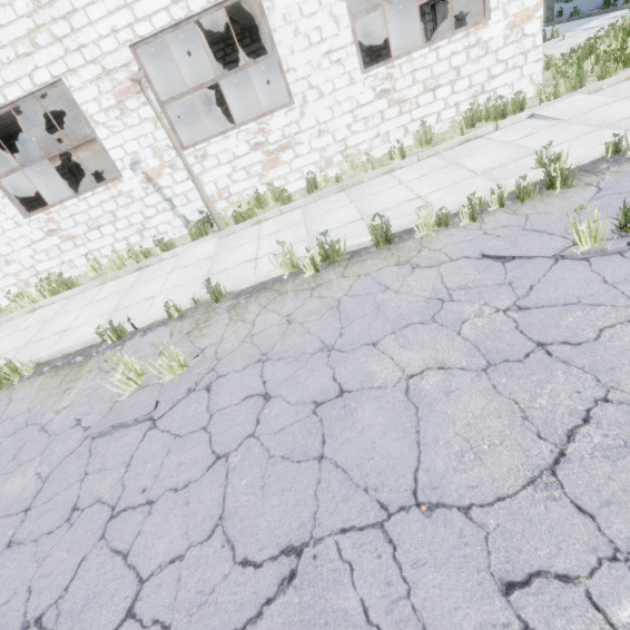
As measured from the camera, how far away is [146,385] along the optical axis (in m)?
4.25

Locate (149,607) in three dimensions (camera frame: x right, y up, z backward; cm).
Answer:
(-104, -184, -217)

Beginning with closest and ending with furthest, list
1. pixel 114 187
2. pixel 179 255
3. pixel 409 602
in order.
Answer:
pixel 409 602 → pixel 179 255 → pixel 114 187

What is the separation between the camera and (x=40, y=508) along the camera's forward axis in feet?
10.5

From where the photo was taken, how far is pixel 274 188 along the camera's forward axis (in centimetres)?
878

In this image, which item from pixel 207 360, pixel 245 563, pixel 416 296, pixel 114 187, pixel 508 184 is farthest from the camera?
pixel 114 187

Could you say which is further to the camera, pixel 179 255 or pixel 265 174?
pixel 265 174

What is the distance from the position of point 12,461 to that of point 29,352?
132 inches

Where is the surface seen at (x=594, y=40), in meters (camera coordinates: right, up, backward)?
(7.81, 7.64, -10.30)

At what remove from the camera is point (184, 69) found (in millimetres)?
15386

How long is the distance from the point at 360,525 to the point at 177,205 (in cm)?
909

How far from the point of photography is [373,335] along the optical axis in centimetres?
357

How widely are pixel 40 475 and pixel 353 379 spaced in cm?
335

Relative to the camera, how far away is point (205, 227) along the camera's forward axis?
8593 millimetres

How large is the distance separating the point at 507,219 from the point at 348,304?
229 cm

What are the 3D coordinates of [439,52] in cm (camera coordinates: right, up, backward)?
(274, 579, -813)

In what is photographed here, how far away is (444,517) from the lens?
2.03 meters

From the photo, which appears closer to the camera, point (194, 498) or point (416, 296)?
point (194, 498)

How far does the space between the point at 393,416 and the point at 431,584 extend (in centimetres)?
110

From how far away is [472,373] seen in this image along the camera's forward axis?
279 cm

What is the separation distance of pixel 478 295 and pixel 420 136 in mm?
6204

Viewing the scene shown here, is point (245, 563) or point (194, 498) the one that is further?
point (194, 498)

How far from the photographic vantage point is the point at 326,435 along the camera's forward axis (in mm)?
2776
